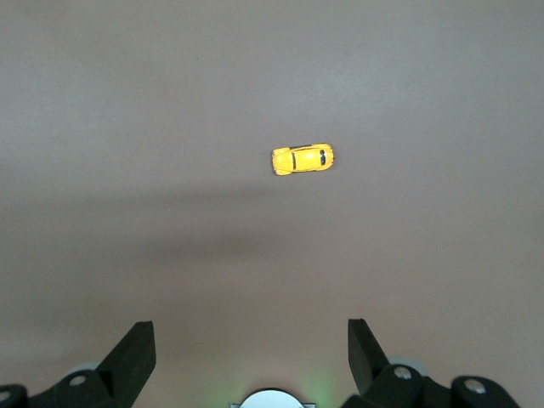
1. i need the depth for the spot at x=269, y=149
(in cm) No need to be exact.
Roughly 59 cm
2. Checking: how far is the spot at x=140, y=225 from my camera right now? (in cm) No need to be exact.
Roughly 63 cm
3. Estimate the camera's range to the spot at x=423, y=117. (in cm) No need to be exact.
Roughly 57 cm
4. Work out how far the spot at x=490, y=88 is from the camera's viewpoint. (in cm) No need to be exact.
Roughly 55 cm
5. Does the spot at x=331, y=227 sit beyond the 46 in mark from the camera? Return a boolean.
False
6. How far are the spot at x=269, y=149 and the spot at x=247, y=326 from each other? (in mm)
Roughly 359 mm
